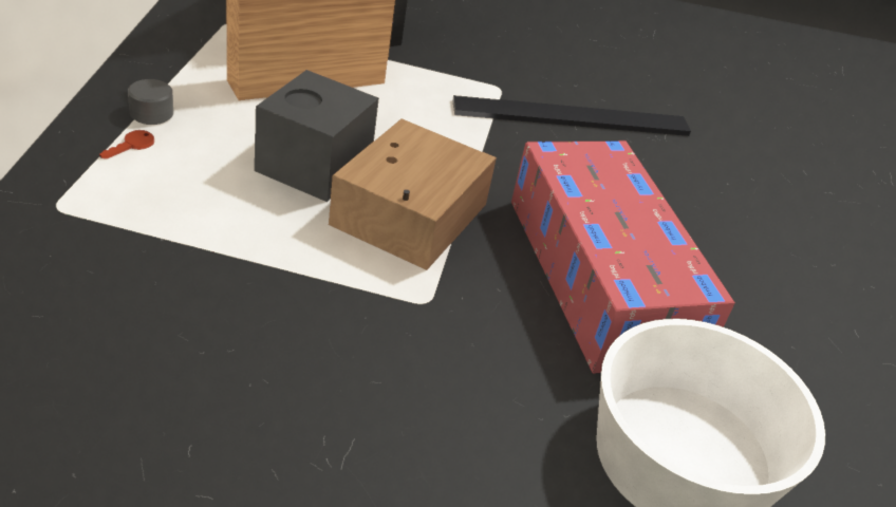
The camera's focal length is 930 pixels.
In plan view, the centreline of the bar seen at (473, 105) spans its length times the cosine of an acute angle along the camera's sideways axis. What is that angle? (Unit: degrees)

5

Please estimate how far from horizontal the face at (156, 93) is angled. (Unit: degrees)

1

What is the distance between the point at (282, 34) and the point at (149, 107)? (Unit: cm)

11.7

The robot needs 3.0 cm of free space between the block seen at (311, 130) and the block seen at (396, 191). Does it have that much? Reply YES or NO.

NO

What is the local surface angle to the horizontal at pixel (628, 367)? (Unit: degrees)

79

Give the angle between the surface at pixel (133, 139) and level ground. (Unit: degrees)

2

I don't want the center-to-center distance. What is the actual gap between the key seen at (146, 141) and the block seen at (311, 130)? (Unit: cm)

7.8

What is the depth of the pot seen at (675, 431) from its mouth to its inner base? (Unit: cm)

4.4

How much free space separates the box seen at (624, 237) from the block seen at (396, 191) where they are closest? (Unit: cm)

2.0

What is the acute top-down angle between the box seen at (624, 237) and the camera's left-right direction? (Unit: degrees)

76

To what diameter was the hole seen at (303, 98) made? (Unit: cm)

2.6

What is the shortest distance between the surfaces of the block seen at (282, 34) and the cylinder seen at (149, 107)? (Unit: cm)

5.3

